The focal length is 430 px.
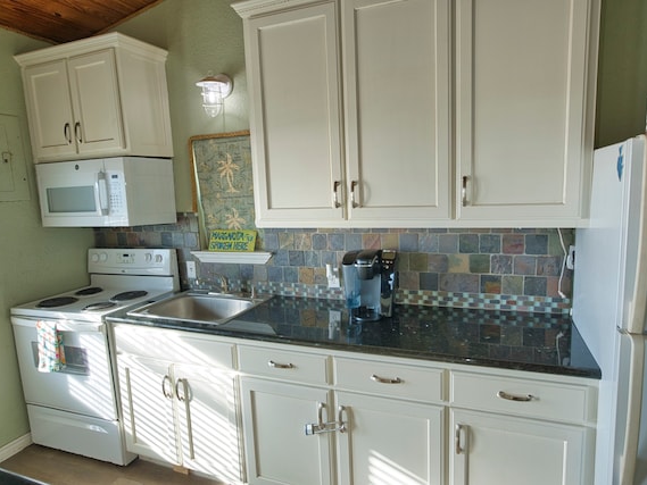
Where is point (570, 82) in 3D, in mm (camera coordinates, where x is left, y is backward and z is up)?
(-885, -1525, 575)

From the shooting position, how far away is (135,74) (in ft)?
7.80

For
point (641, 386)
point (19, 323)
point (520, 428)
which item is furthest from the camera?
point (19, 323)

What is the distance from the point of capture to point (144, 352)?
2200 mm

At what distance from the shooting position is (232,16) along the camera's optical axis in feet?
7.77

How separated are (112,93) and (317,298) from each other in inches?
62.1

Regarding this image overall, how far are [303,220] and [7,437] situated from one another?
226cm

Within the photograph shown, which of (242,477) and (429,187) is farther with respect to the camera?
(242,477)

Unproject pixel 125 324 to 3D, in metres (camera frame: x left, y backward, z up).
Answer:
(1.03, -2.22, -0.42)

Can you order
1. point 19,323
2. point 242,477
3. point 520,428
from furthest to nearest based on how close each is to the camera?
point 19,323 > point 242,477 > point 520,428

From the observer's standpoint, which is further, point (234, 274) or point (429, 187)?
point (234, 274)

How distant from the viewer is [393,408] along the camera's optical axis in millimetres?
1710

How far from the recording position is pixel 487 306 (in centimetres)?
207

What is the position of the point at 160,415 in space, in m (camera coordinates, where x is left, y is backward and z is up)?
(0.85, -2.24, -0.90)

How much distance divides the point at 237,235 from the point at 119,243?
94cm

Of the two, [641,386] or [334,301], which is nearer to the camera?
[641,386]

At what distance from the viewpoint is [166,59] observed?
255 centimetres

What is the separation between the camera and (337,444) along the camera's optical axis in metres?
1.84

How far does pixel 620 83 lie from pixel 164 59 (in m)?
2.34

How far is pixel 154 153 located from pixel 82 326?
1.04 meters

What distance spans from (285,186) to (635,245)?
138 centimetres

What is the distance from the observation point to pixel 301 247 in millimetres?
2435

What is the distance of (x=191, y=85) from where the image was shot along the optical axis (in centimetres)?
254
